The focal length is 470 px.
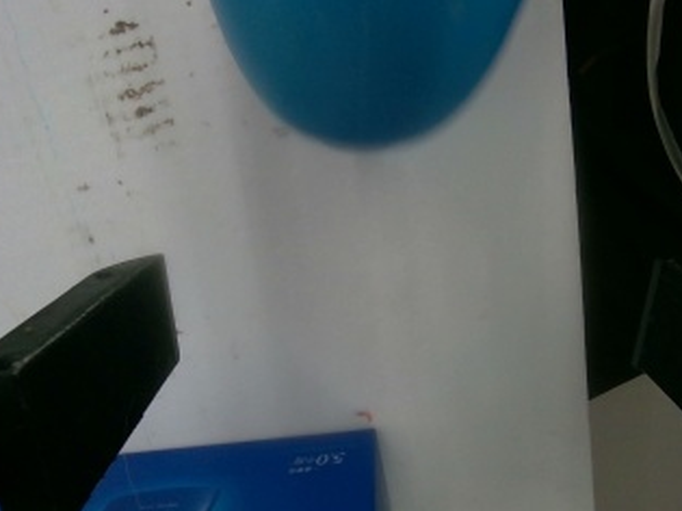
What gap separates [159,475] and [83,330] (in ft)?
0.894

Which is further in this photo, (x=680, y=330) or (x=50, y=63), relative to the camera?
(x=50, y=63)

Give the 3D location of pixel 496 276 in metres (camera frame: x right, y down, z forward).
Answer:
(0.095, 0.013, 0.284)

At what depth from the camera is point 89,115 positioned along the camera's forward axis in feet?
0.911

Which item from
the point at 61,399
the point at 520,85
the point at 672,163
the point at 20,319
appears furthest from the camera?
the point at 672,163

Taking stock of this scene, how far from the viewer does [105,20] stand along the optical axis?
264 mm

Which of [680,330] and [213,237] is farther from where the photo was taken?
[213,237]

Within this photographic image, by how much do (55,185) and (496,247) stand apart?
0.269 m

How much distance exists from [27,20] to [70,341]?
0.280 m

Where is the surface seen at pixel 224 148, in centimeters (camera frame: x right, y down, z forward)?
(-6.8, -6.2, 27.7)

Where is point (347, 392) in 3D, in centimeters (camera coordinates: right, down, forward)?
(0.5, 9.0, 30.8)

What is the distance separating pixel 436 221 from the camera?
0.278m

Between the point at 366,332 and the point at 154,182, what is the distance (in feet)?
0.518

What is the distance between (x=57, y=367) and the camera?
0.066 metres

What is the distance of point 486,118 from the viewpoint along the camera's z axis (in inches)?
10.33

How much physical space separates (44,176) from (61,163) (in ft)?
0.047

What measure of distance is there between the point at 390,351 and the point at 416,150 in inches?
4.97

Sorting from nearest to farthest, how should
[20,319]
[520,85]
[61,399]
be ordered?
1. [61,399]
2. [520,85]
3. [20,319]

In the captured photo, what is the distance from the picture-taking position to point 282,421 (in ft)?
1.038

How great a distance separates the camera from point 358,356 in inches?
11.87

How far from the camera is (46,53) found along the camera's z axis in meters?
0.271

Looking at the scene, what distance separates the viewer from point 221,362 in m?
0.309

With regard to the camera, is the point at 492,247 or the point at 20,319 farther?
the point at 20,319
